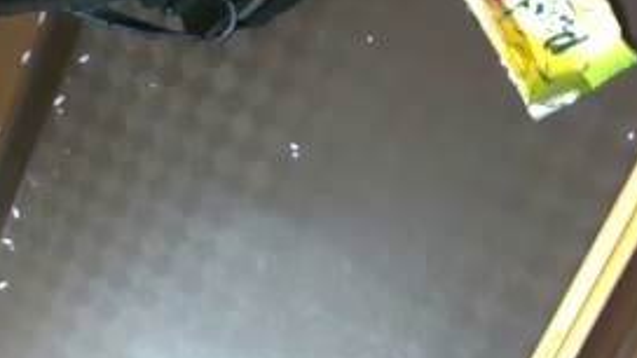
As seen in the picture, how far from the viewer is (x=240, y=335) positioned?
1.191 ft

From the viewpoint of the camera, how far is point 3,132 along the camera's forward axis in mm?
389

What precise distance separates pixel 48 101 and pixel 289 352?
0.178m

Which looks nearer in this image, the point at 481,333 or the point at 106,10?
the point at 106,10

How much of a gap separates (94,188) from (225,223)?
0.241 ft

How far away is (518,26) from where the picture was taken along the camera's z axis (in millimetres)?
331

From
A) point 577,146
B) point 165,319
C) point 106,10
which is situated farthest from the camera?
point 165,319

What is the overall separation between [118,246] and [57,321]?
55 millimetres

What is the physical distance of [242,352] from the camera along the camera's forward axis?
1.190ft

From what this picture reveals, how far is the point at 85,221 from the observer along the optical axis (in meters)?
0.381

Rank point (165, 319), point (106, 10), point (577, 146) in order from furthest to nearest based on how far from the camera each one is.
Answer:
point (165, 319) > point (577, 146) > point (106, 10)

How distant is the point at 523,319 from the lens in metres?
0.336

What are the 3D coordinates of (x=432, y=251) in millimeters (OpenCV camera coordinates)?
(48, 32, 344)

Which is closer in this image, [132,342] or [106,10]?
[106,10]

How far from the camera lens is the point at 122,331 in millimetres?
377

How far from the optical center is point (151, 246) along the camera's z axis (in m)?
0.372

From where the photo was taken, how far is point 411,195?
1.134ft

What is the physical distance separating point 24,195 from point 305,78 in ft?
0.535

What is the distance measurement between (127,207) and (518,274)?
0.185 meters

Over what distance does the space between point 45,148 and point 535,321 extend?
250 mm

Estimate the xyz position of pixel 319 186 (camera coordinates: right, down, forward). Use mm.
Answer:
(-1, 3, 354)

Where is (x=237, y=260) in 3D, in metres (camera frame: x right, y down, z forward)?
(-0.040, 0.039, 0.363)

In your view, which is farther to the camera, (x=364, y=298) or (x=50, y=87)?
(x=50, y=87)
